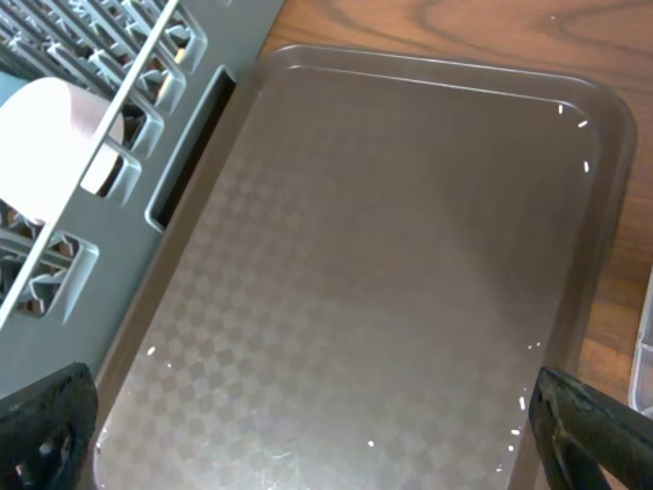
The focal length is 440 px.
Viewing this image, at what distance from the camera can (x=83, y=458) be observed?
0.297 feet

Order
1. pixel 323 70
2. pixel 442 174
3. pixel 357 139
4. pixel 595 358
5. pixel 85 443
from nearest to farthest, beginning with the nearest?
pixel 85 443, pixel 595 358, pixel 442 174, pixel 357 139, pixel 323 70

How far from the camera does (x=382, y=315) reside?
0.302 meters

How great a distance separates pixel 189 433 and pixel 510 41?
378 millimetres

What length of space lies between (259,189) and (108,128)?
12.0 centimetres

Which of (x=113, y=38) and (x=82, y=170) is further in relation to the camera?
(x=113, y=38)

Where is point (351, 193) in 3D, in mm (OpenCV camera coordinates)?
(19, -39, 336)

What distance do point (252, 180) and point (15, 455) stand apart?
30.7 centimetres

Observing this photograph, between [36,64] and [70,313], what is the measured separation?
0.863ft

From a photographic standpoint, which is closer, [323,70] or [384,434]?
[384,434]

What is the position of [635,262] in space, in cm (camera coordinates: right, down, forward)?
(18.6, 1.0, 27.2)

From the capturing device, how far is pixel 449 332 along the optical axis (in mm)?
287

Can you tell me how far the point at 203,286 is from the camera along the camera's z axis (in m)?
0.345

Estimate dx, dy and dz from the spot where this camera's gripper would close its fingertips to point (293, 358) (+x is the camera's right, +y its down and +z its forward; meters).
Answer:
(-0.019, 0.045, 0.214)

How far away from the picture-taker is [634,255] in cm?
27.3

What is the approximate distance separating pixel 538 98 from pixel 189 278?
29.3 centimetres

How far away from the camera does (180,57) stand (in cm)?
34.2

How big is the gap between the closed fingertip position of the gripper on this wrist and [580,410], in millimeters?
52

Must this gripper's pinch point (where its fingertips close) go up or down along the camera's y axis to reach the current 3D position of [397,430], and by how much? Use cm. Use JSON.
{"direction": "down", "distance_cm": 8.1}

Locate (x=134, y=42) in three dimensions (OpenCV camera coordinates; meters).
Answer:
(-0.182, -0.191, 0.406)

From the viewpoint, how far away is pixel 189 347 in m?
0.331

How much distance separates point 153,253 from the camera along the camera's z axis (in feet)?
1.181

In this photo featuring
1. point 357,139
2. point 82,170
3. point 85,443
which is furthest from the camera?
point 357,139

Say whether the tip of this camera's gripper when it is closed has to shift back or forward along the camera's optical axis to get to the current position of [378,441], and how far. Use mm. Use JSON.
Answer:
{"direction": "forward", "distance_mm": 183}

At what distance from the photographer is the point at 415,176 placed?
326mm

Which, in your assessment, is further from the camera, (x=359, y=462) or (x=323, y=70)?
(x=323, y=70)

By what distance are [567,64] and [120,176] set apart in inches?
13.27
